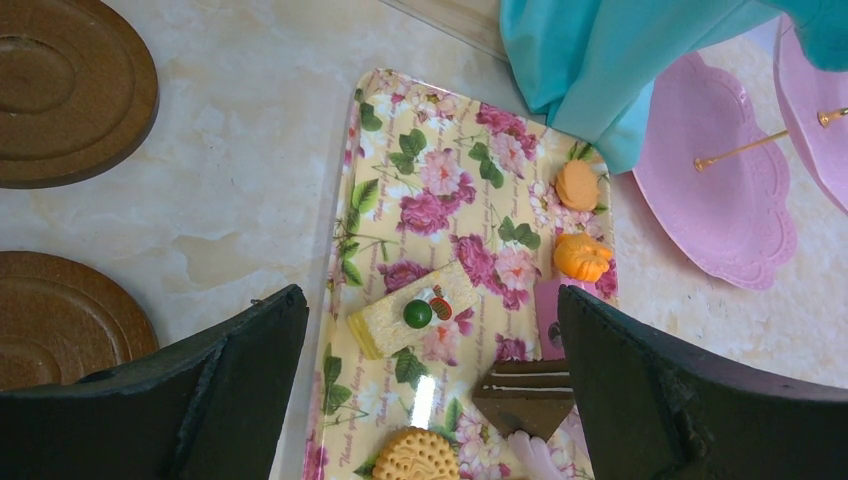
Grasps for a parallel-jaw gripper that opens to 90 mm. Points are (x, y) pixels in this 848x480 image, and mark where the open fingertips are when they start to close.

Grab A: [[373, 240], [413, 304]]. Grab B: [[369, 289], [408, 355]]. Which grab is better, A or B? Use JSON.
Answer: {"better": "B", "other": "finger_hits_object"}

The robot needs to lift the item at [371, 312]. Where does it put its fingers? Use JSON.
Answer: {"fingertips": [[389, 271], [429, 349]]}

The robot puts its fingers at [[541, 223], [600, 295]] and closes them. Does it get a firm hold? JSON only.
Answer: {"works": true}

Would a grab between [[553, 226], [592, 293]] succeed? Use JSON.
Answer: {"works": true}

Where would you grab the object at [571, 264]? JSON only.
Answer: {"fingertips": [[550, 228], [594, 287]]}

